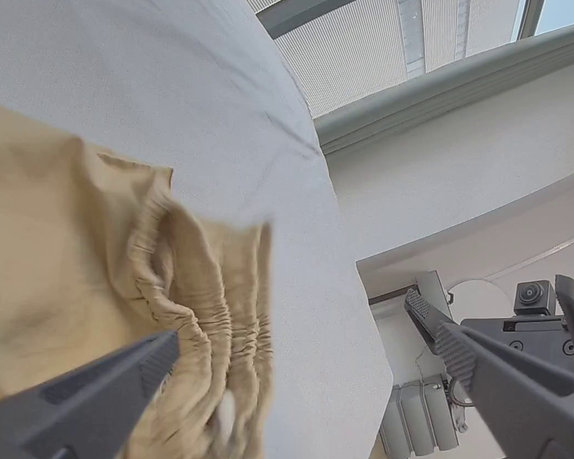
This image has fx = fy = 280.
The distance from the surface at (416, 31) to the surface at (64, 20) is 1617 millimeters.
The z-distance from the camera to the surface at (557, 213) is 1813 millimeters.
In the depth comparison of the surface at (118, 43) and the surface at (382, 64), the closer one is the surface at (118, 43).
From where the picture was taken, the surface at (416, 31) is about 1198 millimeters away.
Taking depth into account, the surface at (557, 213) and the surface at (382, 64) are 2000 millimeters apart.
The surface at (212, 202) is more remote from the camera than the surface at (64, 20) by 156 millimeters.
